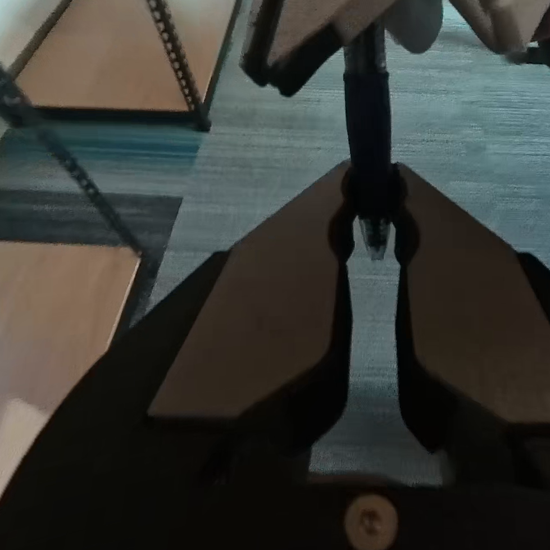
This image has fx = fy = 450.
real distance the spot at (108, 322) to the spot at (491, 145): 118.1 centimetres
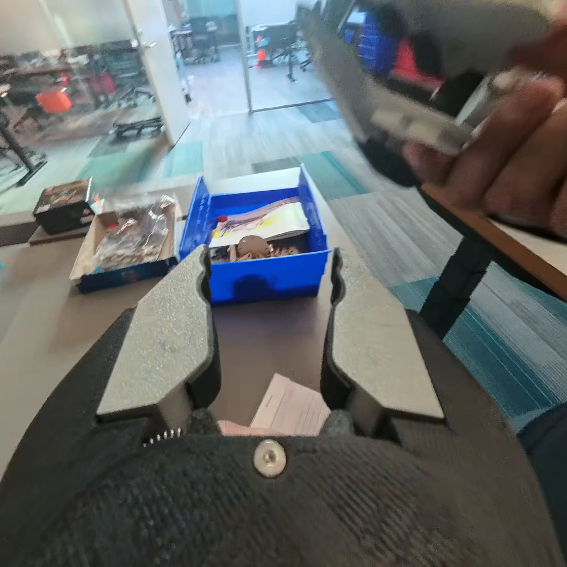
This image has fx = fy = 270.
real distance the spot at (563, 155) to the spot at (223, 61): 605.7 centimetres
